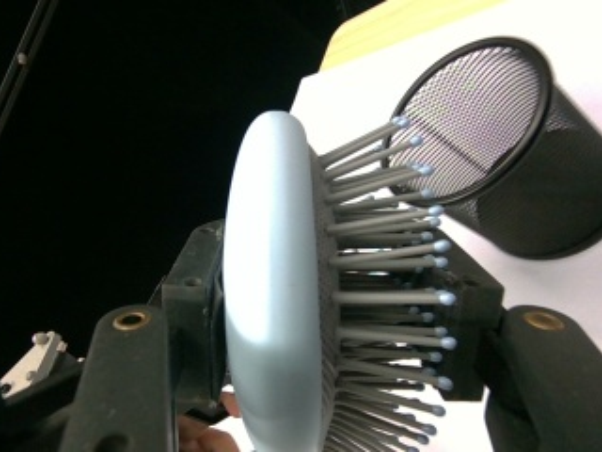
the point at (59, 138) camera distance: 970 mm.
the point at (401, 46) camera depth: 426 mm.
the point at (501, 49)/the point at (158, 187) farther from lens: The point at (158, 187).
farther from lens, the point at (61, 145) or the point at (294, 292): The point at (61, 145).
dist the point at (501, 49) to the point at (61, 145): 1042 mm.
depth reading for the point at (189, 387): 75 mm.
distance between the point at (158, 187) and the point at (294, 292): 1149 mm.
